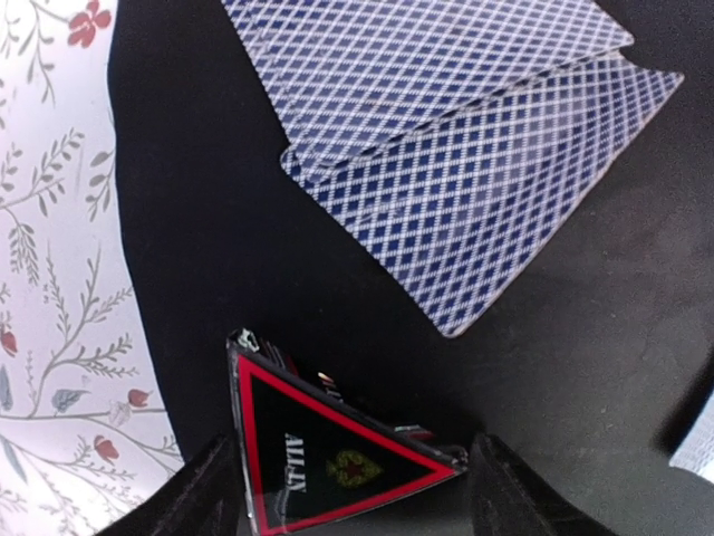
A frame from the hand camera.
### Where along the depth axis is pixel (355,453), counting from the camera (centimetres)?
8.1 cm.

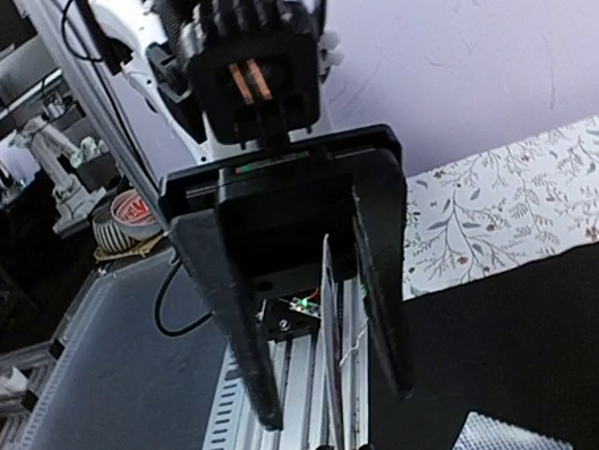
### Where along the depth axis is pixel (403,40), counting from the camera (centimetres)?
58.7 cm.

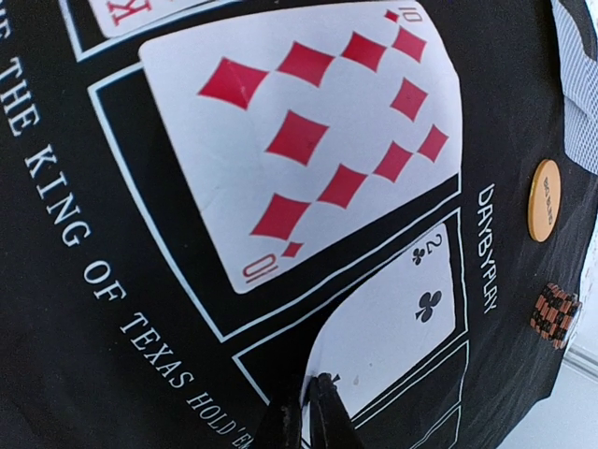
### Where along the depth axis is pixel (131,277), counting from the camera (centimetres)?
6.5 cm.

